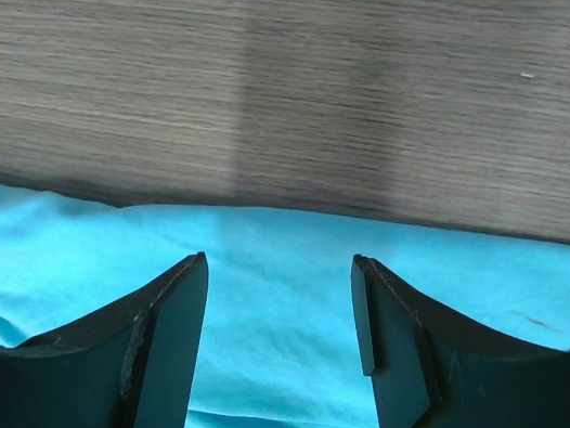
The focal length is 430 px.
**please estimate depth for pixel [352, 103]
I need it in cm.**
The z-distance from the camera to pixel [352, 103] is 16.5 cm.

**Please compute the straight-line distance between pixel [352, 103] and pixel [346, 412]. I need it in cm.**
A string stretched from pixel [352, 103] to pixel [346, 412] would measure 14.8 cm.

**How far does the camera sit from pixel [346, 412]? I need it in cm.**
Pixel [346, 412] lies at roughly 20.8 cm from the camera.

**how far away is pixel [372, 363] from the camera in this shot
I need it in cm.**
From the lens, pixel [372, 363] is about 12.3 cm away.

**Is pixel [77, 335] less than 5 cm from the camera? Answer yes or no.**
no

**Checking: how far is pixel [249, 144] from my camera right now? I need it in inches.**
The distance from the camera to pixel [249, 144] is 7.0 in.

